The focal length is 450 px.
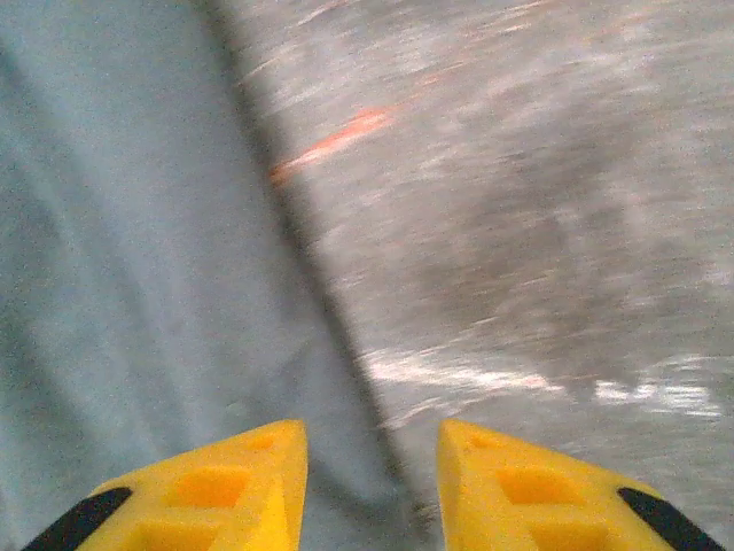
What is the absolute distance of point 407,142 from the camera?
0.119 meters

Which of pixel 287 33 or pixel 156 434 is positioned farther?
pixel 156 434

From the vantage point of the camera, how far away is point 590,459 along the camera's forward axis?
0.393ft

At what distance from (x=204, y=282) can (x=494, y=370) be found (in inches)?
3.84

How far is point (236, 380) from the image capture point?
0.508ft

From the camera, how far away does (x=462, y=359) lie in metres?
0.127

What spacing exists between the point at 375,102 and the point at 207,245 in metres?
0.073

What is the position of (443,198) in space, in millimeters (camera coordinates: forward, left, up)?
(119, -19, 19)

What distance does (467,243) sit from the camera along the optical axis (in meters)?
0.119

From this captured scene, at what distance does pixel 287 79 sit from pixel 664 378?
127 mm

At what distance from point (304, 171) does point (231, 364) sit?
71mm

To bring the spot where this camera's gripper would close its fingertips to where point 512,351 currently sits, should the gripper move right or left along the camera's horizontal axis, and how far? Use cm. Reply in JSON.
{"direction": "right", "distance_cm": 3.8}

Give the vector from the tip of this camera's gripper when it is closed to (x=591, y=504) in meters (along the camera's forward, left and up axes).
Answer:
(-0.033, -0.030, 0.003)

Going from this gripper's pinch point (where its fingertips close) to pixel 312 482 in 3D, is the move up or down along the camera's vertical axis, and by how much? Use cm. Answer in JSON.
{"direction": "down", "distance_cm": 3.7}

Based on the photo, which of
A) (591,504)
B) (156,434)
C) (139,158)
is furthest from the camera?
(156,434)

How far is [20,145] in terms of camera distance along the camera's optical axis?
0.572 ft

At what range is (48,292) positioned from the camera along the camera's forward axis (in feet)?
0.607

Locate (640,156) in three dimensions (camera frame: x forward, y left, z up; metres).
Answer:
(0.100, -0.061, 0.026)

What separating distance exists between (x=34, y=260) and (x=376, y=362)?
0.152m

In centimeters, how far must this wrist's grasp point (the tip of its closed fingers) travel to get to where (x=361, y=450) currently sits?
5.9

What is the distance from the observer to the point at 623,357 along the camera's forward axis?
0.365 feet

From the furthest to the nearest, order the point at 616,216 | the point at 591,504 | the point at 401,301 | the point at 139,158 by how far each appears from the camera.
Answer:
the point at 139,158, the point at 401,301, the point at 616,216, the point at 591,504

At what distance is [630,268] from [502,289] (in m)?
0.030

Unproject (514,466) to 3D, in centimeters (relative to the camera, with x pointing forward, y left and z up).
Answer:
(7.1, -2.3, -3.1)

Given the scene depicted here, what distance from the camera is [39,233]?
180 millimetres

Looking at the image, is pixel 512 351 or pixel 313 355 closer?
pixel 512 351
